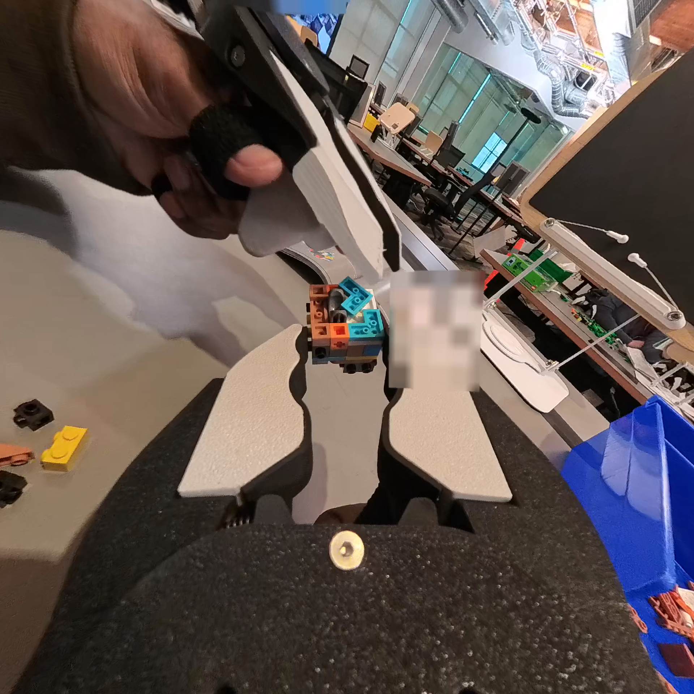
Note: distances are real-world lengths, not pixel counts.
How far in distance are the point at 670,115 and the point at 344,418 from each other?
1.828ft

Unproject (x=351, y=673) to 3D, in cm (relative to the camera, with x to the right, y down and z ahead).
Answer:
(0.1, 4.3, 3.8)

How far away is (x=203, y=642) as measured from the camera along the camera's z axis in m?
0.040

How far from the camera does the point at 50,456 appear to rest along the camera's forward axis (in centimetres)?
12.0

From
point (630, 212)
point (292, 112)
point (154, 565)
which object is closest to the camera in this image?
point (154, 565)

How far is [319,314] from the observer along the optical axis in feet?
0.437

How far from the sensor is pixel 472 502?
0.202ft

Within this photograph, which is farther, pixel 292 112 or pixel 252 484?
pixel 292 112

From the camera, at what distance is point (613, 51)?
11.586 feet

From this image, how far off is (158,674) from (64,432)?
0.132m

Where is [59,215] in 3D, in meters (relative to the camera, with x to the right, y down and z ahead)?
(-0.212, -0.097, 0.215)

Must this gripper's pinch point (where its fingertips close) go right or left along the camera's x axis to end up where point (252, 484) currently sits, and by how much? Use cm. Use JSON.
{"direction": "left", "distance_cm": 2.0}

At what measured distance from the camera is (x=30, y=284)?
17.2 centimetres

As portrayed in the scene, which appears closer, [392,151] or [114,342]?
[114,342]

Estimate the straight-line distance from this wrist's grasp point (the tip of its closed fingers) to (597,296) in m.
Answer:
2.290

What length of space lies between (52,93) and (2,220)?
0.105 m

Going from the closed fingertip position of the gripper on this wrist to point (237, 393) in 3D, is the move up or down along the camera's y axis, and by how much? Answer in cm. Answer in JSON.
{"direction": "down", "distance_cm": 2.2}

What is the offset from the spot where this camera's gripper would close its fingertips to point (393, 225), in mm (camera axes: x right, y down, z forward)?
(27, -63, 25)

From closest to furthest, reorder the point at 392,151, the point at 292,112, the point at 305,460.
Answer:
1. the point at 305,460
2. the point at 292,112
3. the point at 392,151

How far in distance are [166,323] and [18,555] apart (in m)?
0.131

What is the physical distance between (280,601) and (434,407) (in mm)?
57

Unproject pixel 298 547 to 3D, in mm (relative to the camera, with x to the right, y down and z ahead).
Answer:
(-8, 35, 50)

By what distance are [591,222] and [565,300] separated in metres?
1.698

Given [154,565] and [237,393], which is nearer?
[154,565]

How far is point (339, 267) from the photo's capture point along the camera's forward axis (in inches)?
12.90

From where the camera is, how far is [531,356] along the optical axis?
0.474 meters

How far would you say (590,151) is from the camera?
41.5cm
